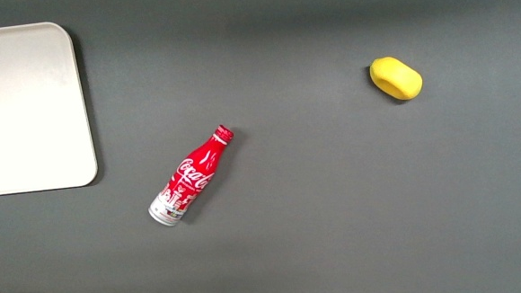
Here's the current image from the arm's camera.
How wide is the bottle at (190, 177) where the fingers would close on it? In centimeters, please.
Roughly 5.2 centimeters.
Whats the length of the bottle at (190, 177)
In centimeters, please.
Roughly 19.0 centimeters.
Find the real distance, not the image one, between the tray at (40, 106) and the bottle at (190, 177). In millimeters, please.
Roughly 295 millimeters.
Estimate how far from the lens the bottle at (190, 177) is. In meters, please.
Roughly 0.546 meters.
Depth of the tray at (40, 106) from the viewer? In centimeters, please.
Roughly 58.1 centimeters.
